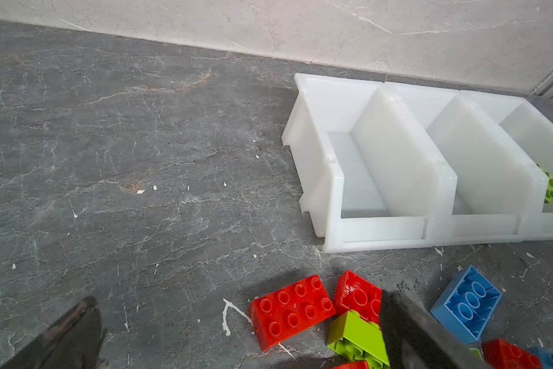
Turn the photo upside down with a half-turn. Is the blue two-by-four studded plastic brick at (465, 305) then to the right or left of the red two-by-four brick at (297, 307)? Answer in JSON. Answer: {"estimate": "left"}
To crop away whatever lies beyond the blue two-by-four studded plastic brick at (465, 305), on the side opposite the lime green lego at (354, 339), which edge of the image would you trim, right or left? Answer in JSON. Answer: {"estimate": "right"}
